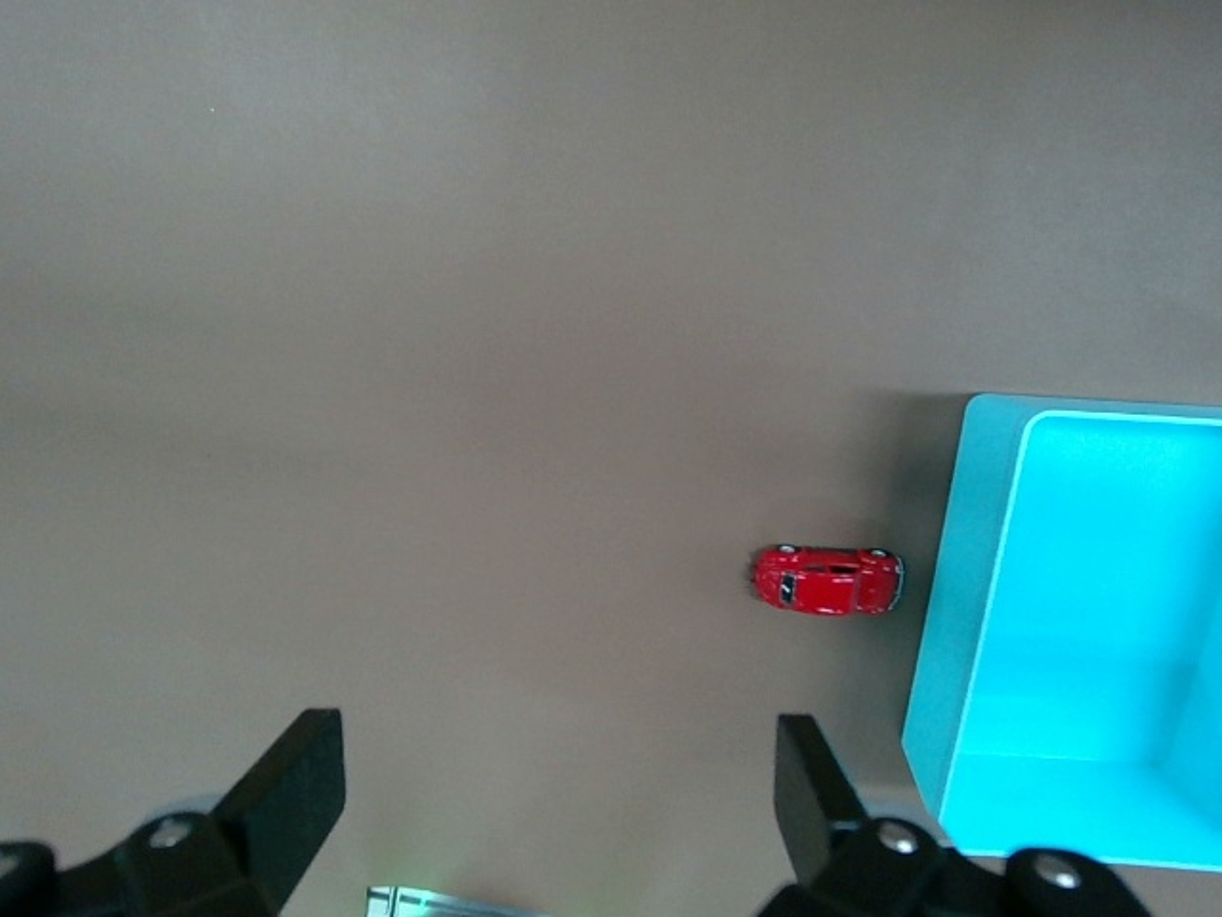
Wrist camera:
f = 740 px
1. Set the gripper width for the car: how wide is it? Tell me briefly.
Probably around 4.9 centimeters.
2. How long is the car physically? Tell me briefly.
I'd say 11.1 centimeters.
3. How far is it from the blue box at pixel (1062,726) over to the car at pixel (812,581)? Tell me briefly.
My estimate is 26.6 centimeters.
